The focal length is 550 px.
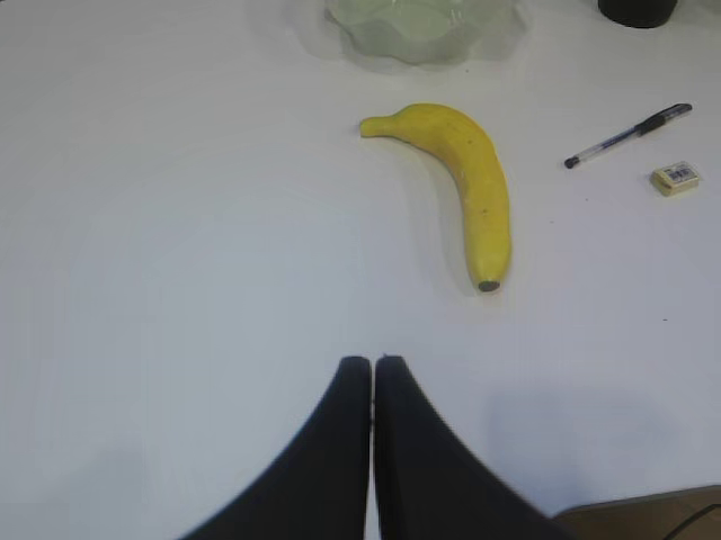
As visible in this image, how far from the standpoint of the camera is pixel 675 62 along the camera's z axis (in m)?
0.570

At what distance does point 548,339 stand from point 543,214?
11.3 cm

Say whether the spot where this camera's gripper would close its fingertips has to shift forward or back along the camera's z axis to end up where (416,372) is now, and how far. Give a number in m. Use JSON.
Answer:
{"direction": "forward", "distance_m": 0.245}

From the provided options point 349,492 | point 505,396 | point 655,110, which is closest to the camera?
point 349,492

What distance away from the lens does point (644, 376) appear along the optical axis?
1.202 ft

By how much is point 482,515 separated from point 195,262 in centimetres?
37.6

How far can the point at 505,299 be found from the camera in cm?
39.9

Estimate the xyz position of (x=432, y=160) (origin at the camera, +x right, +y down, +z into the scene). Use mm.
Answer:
(62, -79, 481)

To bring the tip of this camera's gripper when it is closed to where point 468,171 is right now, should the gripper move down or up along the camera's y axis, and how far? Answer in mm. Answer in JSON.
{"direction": "up", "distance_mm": 93}

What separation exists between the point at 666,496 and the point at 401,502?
32.4 cm

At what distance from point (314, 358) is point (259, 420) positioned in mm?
53

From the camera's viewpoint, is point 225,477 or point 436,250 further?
point 436,250

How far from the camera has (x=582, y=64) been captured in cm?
56.4

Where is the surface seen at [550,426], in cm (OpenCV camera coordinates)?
(11.7, 10.9, 34.5)

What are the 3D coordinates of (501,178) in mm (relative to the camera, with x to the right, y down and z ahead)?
(107, -56, 422)

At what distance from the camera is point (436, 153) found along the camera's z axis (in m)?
0.473

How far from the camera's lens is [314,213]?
44.3 cm

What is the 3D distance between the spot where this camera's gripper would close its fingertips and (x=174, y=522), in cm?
24.9

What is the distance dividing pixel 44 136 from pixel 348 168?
268mm

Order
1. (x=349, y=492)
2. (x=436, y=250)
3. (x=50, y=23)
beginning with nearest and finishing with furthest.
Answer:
1. (x=349, y=492)
2. (x=436, y=250)
3. (x=50, y=23)

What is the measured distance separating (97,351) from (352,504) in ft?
1.148

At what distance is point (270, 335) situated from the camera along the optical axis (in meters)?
0.379

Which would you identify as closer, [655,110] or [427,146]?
[427,146]

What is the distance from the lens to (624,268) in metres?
0.417

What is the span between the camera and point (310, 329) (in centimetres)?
38.3

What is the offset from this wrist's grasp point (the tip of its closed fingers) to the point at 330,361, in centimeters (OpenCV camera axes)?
(-2.2, 4.2, 24.9)

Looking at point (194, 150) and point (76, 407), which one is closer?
point (76, 407)
